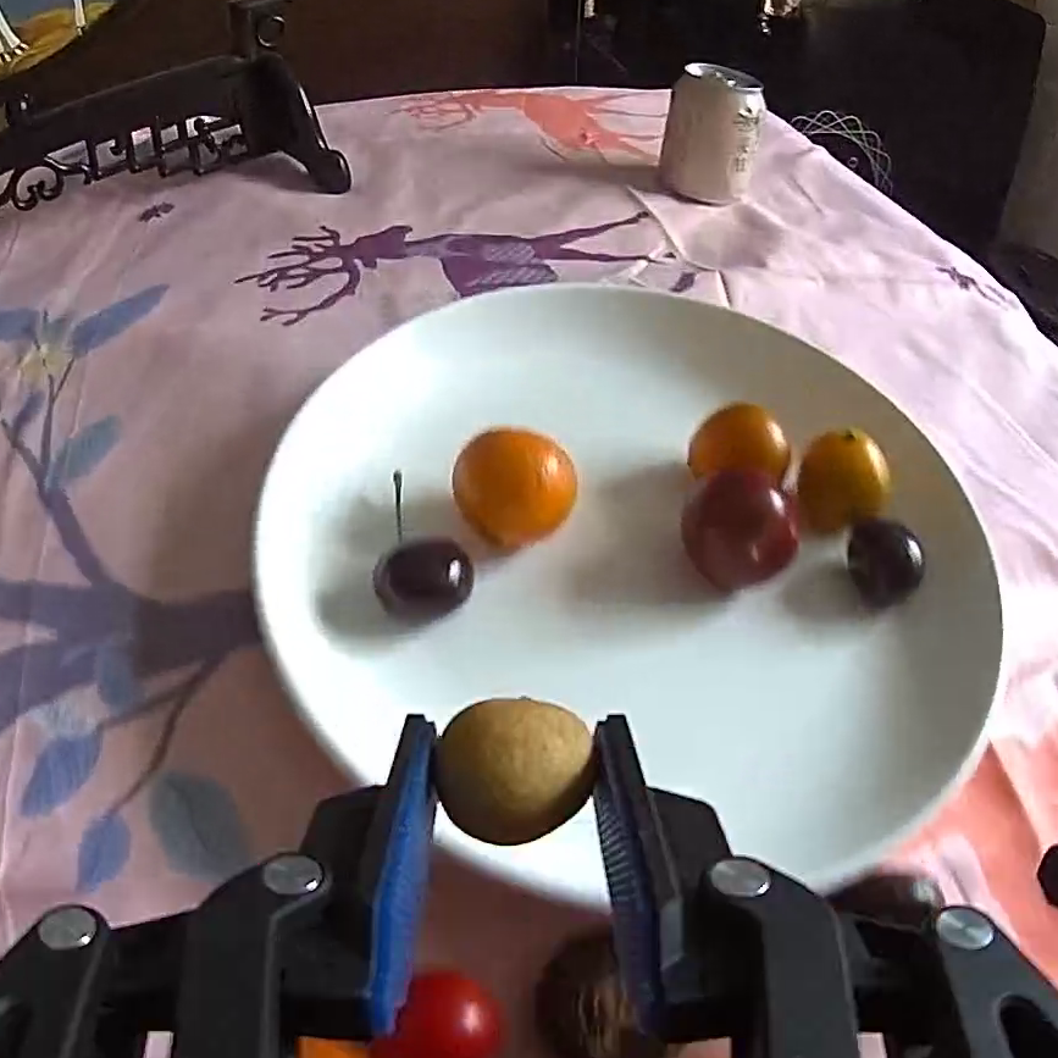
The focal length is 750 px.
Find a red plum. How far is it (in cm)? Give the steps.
Position in the image: (738, 529)
Opposite edges: (715, 478), (761, 581)
Apparent size = √((761 − 715)² + (581 − 478)²) = 113 px
Real size ≈ 3.7 cm
Distance = focal length × real size ÷ apparent size = 750 × 3.7 ÷ 113 = 24.6 cm
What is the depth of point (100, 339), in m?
0.327
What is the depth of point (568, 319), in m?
0.311
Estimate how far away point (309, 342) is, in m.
0.324
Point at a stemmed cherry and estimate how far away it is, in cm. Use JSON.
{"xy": [424, 574], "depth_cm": 22.0}
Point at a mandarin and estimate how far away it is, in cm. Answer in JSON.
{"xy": [514, 483], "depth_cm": 23.2}
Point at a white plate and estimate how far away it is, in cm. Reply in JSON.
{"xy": [754, 746], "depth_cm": 21.6}
